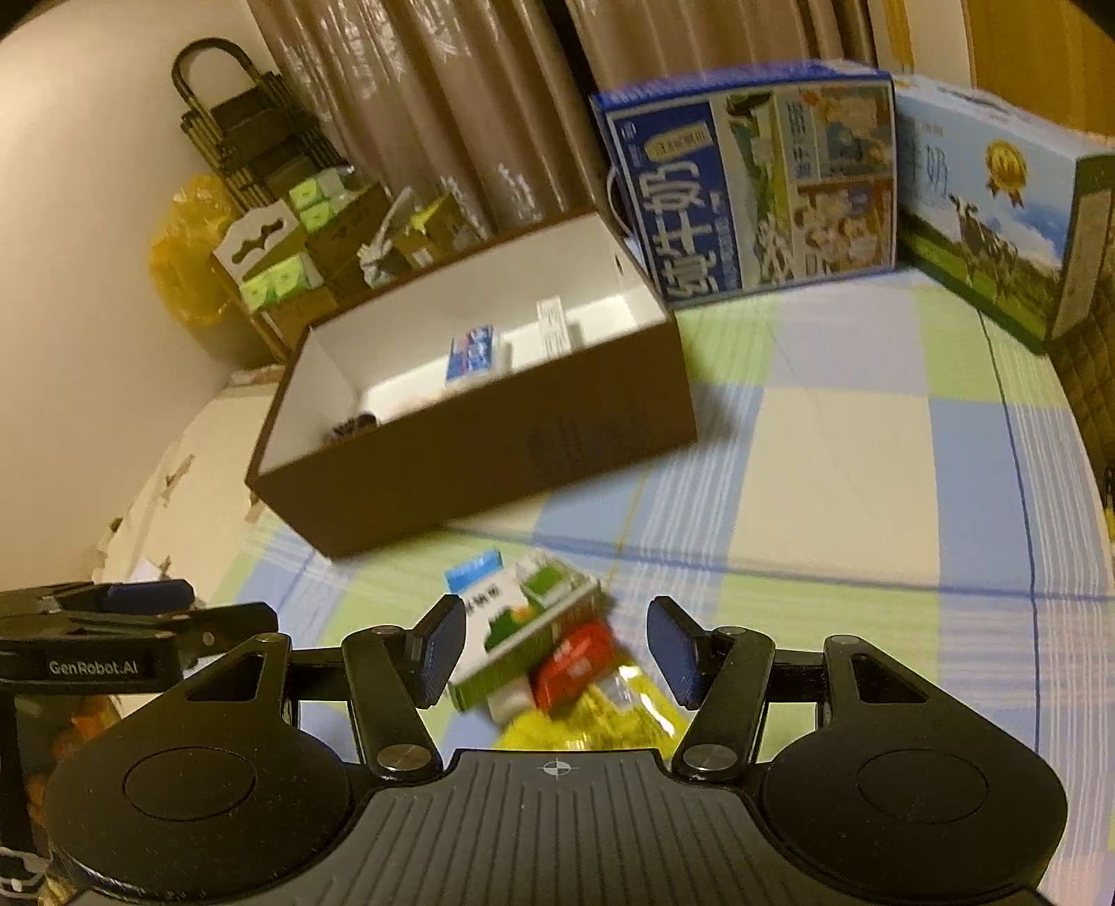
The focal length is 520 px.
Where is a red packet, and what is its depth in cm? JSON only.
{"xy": [574, 661], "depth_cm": 28.3}
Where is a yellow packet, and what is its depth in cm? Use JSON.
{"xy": [614, 718], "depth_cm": 27.5}
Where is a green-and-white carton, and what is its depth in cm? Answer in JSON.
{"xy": [523, 627], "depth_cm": 28.6}
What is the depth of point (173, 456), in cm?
137.9
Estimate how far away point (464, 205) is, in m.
1.627
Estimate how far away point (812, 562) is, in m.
0.302
